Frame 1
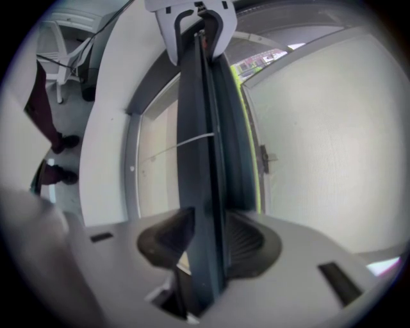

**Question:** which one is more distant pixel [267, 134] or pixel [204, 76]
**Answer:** pixel [267, 134]

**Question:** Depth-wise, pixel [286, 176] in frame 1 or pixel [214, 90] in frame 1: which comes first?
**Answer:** pixel [214, 90] in frame 1

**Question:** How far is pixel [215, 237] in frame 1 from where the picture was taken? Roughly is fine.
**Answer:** ~111 millimeters

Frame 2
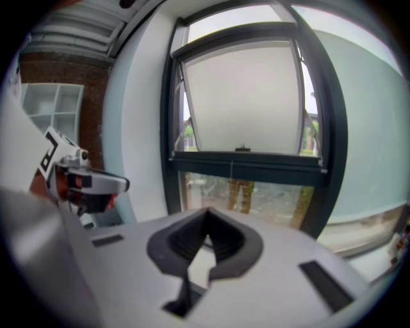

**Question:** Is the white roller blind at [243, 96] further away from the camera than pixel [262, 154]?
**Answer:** yes

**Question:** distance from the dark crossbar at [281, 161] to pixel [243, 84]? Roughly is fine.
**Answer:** ~535 millimeters

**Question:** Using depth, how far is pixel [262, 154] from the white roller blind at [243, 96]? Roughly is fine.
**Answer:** ~440 millimeters

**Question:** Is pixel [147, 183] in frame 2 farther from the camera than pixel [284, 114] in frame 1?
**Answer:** yes

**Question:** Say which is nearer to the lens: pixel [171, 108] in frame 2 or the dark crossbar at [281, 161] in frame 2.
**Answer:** the dark crossbar at [281, 161] in frame 2

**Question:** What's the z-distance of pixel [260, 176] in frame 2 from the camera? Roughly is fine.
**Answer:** ~391 millimeters

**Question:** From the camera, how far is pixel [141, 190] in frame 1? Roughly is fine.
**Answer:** ~580 millimeters

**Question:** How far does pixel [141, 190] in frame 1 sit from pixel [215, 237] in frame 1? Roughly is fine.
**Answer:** ~672 millimeters

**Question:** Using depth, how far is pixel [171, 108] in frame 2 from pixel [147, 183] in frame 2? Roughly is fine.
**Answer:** ~500 millimeters

